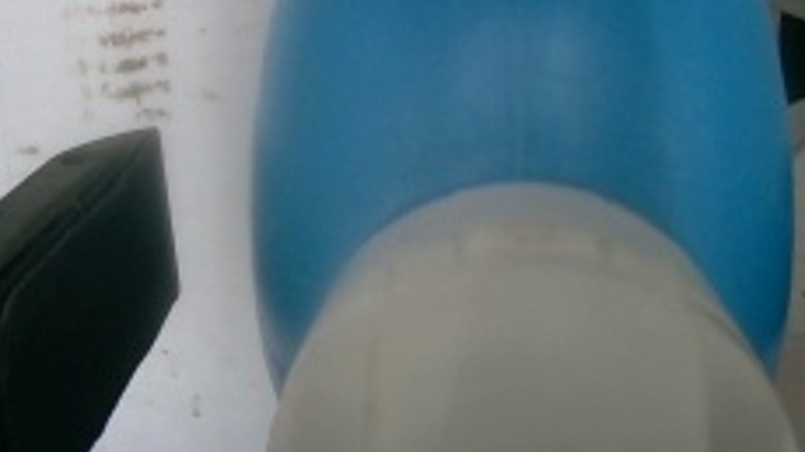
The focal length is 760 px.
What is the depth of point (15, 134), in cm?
33.0
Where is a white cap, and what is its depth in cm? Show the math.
Location: (537, 404)
Endpoints: (288, 371), (764, 371)
Apparent span = 764 − 288 = 476 px
Physical span ≈ 2.7 cm
Depth = focal length × physical span ÷ apparent span = 760 × 2.7 ÷ 476 = 4.3 cm
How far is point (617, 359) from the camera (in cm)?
4.0
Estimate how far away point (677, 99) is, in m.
0.059
